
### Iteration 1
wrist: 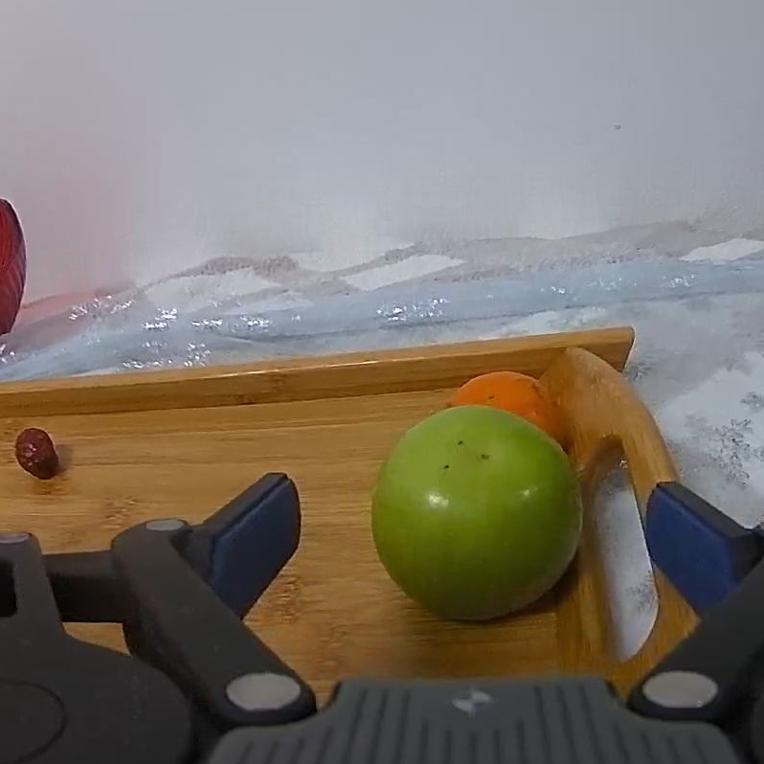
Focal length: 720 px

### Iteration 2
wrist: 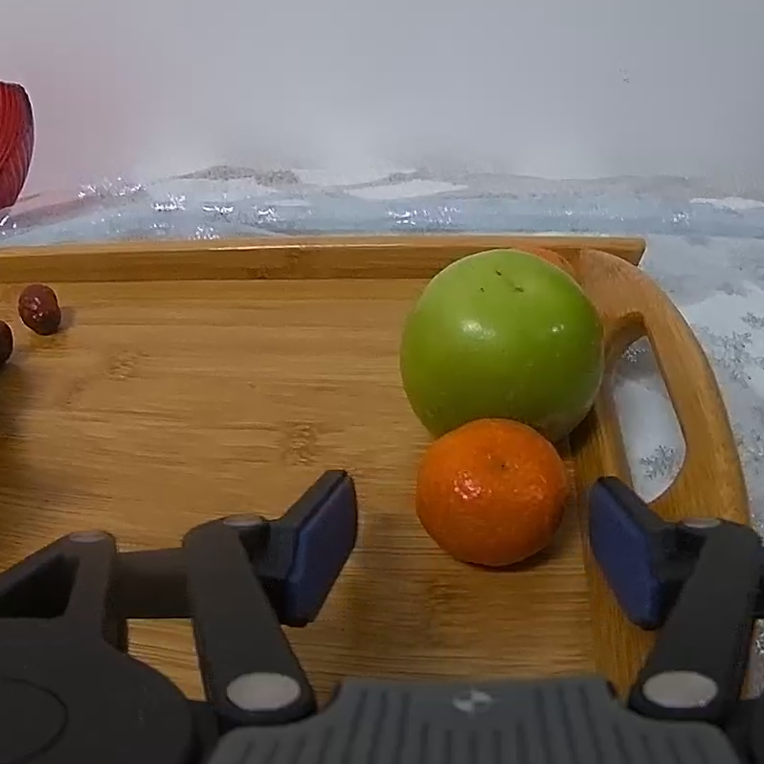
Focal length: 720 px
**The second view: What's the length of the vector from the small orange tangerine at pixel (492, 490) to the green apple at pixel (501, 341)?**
~0.040 m

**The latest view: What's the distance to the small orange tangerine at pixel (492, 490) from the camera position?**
~0.159 m

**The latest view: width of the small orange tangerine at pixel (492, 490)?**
~0.037 m

